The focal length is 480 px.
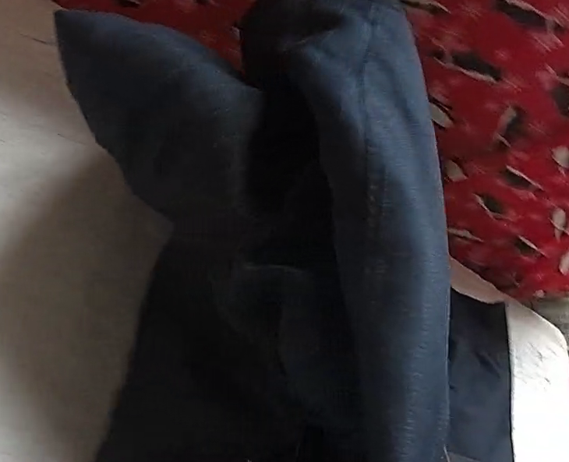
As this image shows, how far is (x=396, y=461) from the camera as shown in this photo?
77 mm

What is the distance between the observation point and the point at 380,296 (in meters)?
0.088

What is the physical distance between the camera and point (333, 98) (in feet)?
0.322

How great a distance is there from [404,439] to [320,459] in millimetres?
22

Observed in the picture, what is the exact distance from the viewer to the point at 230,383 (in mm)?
285

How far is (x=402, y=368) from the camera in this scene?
83 millimetres

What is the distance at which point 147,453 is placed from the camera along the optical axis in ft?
0.838

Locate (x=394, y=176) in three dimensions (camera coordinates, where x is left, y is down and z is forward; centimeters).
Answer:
(-2.1, -1.1, 9.3)

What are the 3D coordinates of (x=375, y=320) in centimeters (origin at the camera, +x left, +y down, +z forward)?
(-1.7, 1.7, 8.7)

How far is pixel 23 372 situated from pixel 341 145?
0.253 metres

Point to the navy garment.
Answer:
(317, 220)

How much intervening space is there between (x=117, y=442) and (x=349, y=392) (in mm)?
217

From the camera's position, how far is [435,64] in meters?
0.340

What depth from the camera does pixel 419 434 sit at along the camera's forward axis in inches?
3.16
